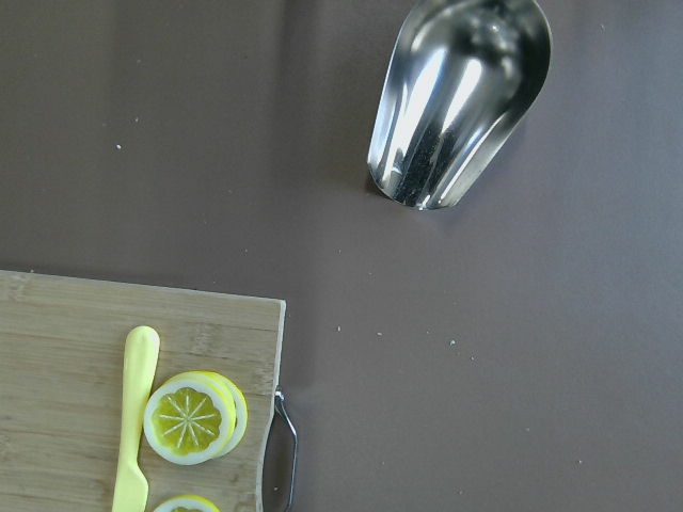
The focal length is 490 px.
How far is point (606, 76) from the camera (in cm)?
34.7
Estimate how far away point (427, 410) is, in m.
0.351
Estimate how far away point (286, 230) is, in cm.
35.4
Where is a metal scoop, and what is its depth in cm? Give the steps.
Location: (471, 59)
Edge pixels: (385, 80), (522, 117)
Span in the image = √((522 - 385)² + (117 - 80)²) = 142 px
True span ≈ 9.2 cm
Distance from the camera = focal length × true span / span in the image = 490 × 9.2 / 142 = 31.7 cm
